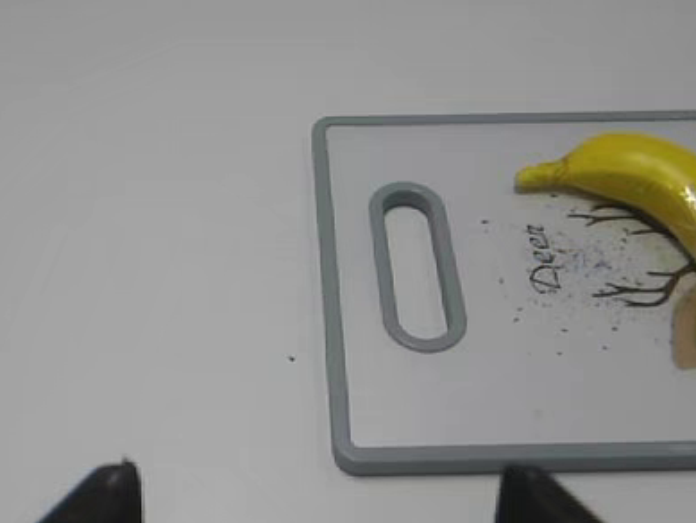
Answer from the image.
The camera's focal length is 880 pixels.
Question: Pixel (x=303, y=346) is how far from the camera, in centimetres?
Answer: 40.8

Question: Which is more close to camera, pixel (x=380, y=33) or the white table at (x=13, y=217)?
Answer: white table at (x=13, y=217)

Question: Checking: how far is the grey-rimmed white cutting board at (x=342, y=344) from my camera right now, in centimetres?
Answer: 40.2

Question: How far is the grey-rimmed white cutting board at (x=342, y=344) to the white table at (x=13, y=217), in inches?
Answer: 7.5

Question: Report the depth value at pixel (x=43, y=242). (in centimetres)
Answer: 44.2

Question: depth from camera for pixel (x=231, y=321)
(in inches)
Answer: 16.4

